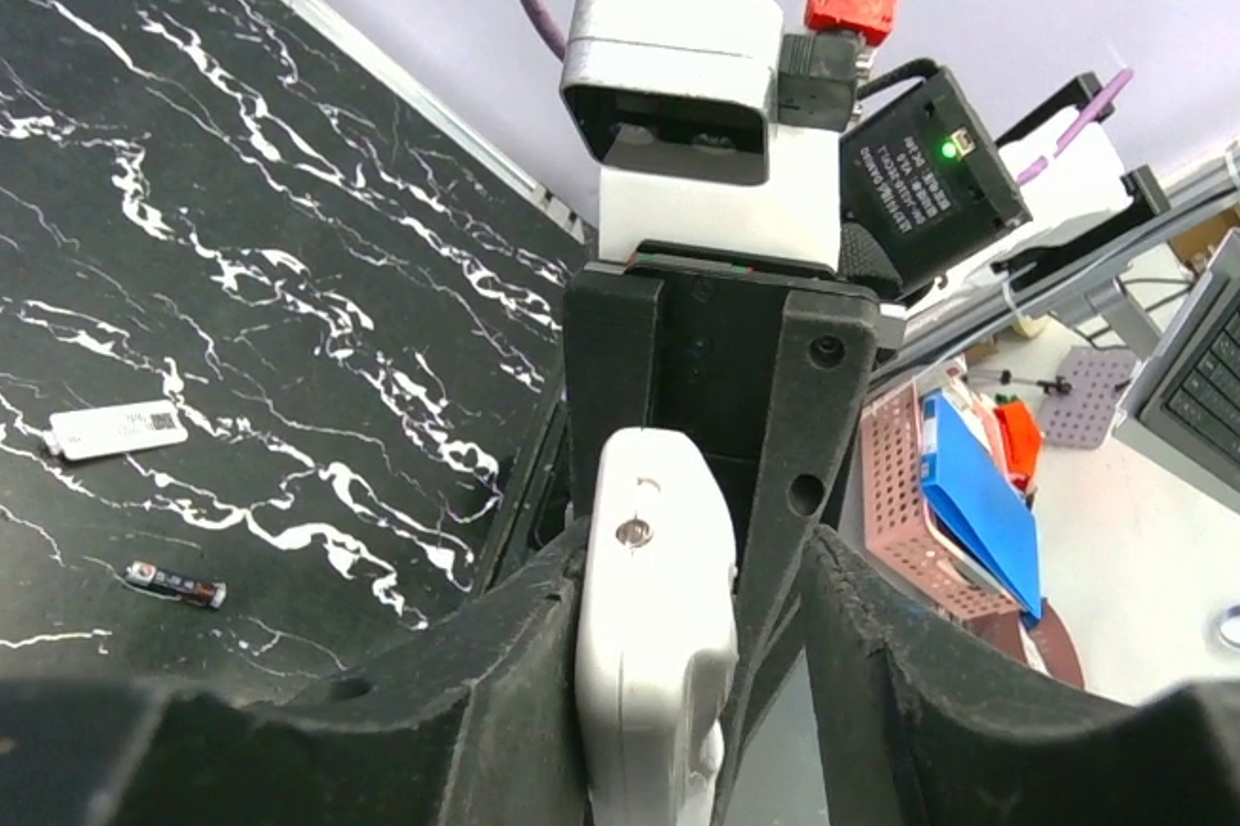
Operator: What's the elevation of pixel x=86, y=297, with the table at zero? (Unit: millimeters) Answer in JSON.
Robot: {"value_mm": 0}
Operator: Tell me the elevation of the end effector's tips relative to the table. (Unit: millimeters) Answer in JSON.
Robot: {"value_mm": 348}
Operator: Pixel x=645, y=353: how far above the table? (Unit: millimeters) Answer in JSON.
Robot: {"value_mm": 333}
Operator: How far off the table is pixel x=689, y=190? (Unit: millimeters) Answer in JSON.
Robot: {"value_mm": 355}
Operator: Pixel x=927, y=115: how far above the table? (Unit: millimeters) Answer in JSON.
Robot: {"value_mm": 389}
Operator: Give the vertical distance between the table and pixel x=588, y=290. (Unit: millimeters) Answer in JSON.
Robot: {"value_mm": 332}
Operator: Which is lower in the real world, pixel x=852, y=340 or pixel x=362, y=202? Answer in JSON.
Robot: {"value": "pixel x=362, y=202"}
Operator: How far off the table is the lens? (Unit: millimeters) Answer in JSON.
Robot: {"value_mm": 443}
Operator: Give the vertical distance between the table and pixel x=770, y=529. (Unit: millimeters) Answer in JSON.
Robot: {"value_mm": 336}
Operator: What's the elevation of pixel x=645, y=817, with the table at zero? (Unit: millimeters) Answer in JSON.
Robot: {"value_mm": 346}
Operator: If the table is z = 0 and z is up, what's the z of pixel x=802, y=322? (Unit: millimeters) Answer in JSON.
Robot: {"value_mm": 364}
